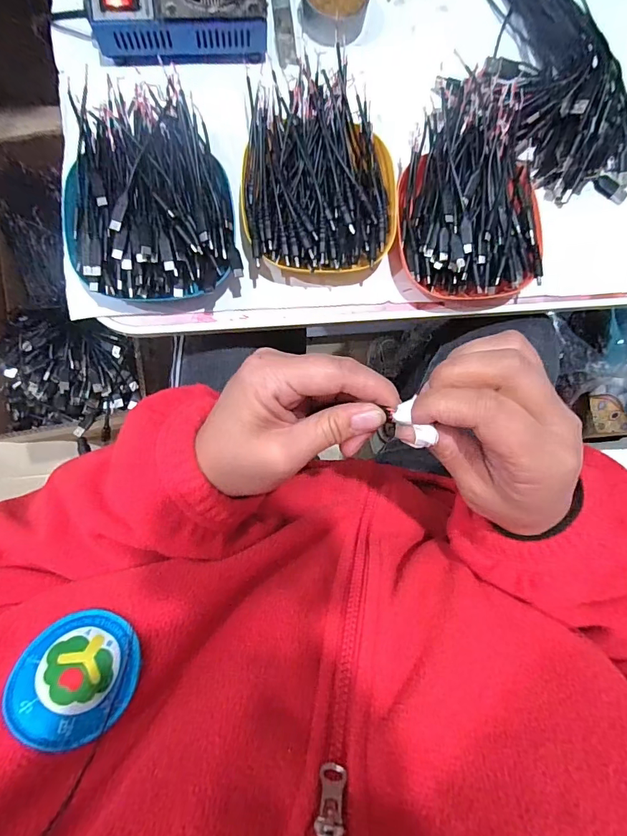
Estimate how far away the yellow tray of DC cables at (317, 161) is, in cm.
38.3
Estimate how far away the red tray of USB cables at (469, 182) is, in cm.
39.8
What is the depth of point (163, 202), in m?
0.342
